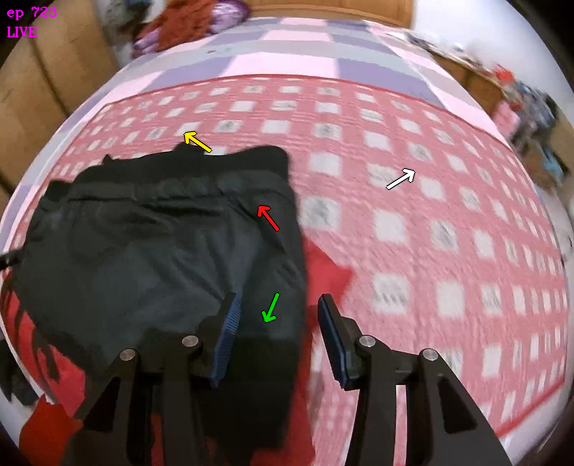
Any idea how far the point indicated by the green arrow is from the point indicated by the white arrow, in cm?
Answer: About 27.6 centimetres.
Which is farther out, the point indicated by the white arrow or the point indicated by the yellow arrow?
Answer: The point indicated by the yellow arrow.
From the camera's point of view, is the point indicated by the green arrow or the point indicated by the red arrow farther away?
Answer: The point indicated by the red arrow.
